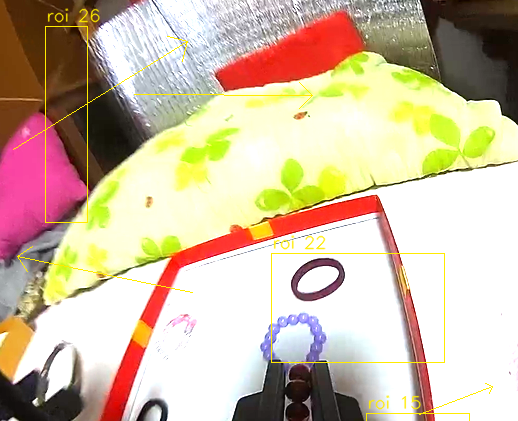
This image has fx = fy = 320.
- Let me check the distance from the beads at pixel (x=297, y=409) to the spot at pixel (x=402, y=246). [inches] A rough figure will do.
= 9
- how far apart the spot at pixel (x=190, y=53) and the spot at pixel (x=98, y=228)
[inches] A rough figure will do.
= 26
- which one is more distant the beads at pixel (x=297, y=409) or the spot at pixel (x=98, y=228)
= spot at pixel (x=98, y=228)
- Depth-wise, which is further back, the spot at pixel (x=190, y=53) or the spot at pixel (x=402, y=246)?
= spot at pixel (x=190, y=53)
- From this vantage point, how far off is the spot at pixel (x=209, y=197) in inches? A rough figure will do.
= 17
